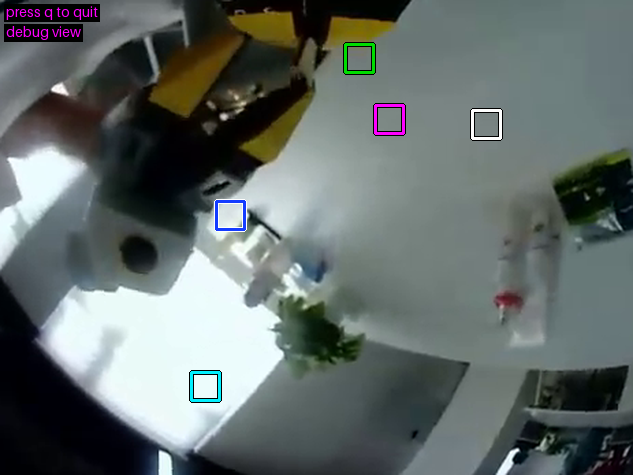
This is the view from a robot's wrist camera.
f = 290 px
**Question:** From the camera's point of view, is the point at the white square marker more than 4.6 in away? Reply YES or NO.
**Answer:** YES

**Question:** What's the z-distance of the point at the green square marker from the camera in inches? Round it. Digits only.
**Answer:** 12

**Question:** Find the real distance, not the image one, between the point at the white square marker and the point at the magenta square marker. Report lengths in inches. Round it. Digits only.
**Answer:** 5

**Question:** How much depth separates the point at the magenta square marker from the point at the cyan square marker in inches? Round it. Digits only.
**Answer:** 70

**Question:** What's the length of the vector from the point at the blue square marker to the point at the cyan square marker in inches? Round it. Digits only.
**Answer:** 70

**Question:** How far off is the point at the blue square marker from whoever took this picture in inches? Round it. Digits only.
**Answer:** 48

